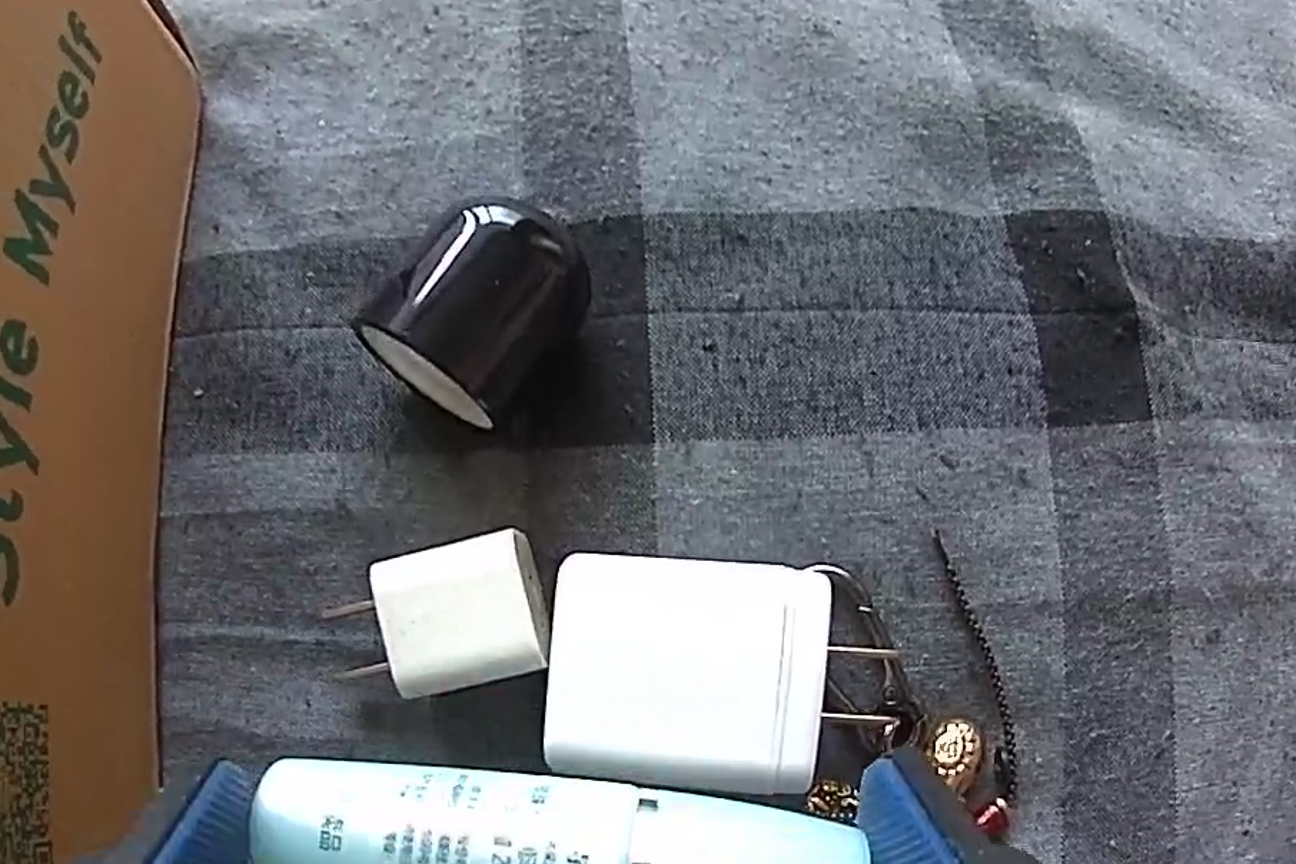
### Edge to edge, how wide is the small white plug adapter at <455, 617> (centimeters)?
~3.1 centimeters

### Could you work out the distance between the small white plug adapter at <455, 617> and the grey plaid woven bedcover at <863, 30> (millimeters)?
~177 millimeters

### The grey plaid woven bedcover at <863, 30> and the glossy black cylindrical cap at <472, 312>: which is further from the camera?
the grey plaid woven bedcover

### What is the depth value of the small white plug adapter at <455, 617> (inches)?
~6.3 inches

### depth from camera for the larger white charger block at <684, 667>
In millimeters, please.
~154 millimeters

